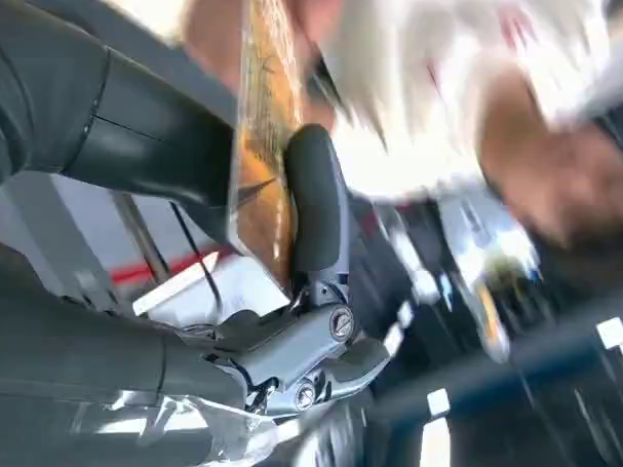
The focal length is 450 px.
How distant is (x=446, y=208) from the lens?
1725mm

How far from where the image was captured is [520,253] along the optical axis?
167.9 cm

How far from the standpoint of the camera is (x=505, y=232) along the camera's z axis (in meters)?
1.678

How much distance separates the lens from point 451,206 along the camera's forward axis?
67.84 inches

